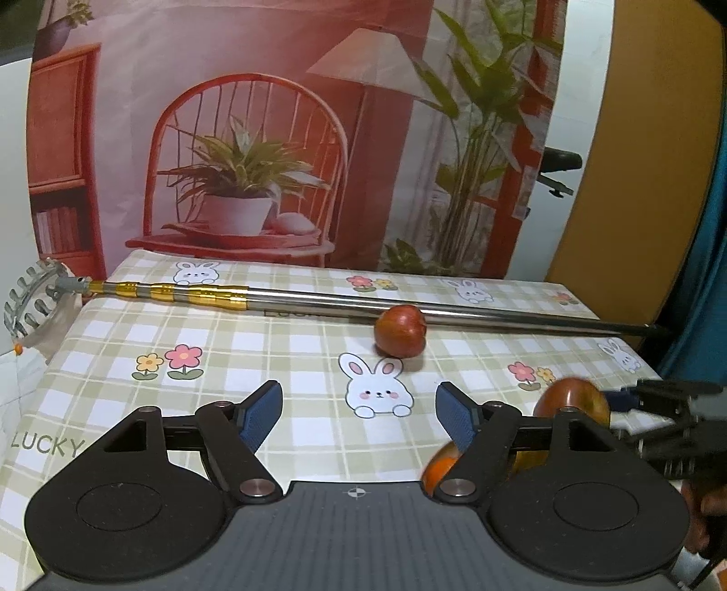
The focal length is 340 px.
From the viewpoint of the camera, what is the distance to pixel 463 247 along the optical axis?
81.0 cm

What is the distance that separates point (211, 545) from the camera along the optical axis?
0.135ft

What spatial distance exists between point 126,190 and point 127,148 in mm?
90

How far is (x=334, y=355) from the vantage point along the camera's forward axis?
366 millimetres

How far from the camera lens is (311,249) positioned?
728 mm

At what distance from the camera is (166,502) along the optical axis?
49 mm

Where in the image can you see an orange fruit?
[438, 470]

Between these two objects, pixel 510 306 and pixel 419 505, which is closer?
pixel 419 505

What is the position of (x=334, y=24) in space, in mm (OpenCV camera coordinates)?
(-44, -526, 469)

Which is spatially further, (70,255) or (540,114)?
(540,114)

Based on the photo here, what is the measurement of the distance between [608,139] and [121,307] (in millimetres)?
953

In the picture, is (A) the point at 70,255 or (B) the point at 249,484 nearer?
(B) the point at 249,484

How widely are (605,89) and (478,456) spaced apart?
33.37 inches

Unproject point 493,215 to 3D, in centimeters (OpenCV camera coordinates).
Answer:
(34.3, -22.2, 77.7)

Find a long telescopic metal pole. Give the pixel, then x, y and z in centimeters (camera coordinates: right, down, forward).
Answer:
(317, 299), at (-4.9, -0.5, 41.5)

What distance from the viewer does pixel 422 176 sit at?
0.692m

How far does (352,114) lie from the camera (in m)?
0.585

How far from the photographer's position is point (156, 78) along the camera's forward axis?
0.442 meters

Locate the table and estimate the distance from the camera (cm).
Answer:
(272,355), 34.7 cm

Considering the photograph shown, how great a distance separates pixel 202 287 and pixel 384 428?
274 millimetres
